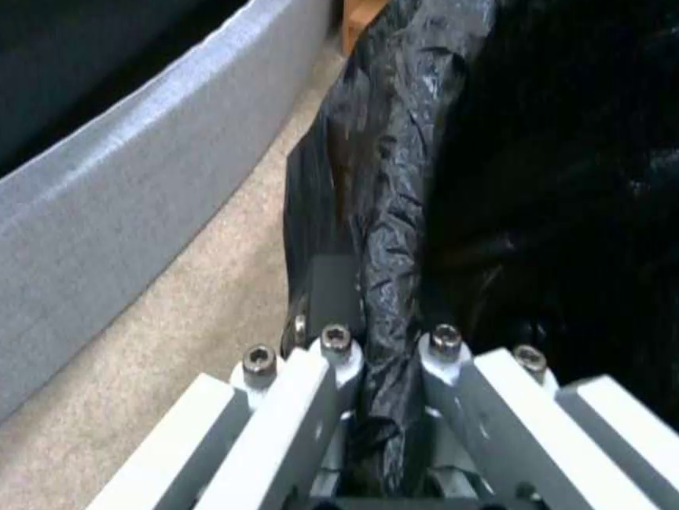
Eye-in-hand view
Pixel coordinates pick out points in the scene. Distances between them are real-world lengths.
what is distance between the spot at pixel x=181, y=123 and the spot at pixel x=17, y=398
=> 30 cm
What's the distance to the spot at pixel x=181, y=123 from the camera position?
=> The camera is 47 cm from the spot at pixel x=181, y=123.
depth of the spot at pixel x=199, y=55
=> 49 cm, roughly.
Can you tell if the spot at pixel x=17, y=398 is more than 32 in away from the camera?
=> No.
